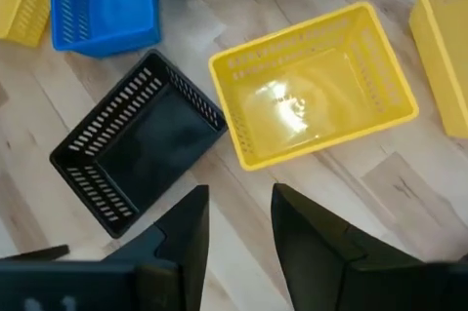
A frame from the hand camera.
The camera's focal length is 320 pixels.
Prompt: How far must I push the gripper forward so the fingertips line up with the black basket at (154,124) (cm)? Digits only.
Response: 24.8

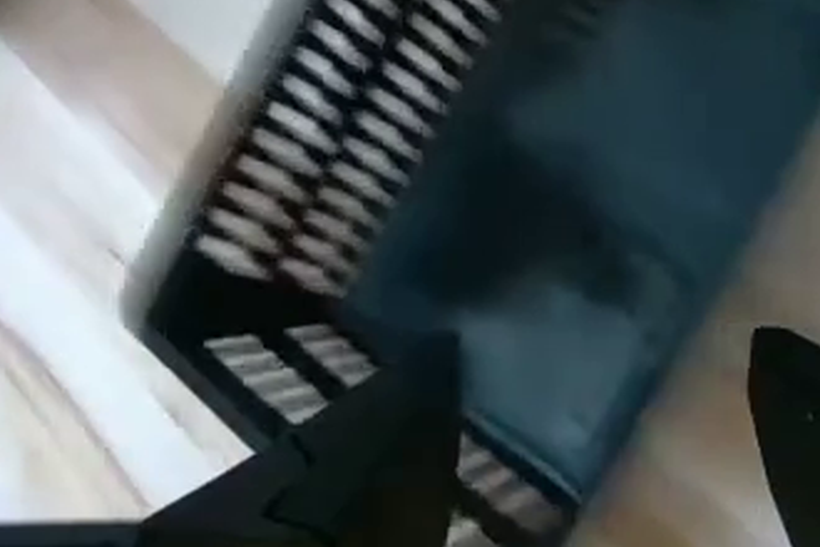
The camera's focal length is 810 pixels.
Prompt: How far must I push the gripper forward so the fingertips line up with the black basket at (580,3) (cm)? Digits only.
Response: 11.9

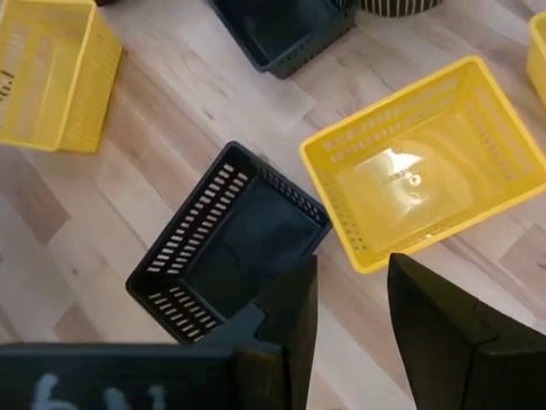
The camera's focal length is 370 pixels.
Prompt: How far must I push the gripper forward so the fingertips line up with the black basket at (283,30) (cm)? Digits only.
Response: 31.6

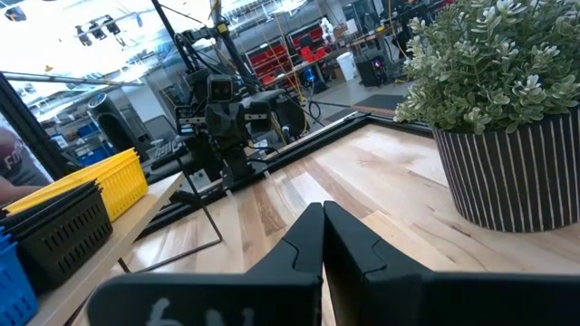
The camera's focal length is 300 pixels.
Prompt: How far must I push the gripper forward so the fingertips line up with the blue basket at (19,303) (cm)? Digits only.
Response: 7.6

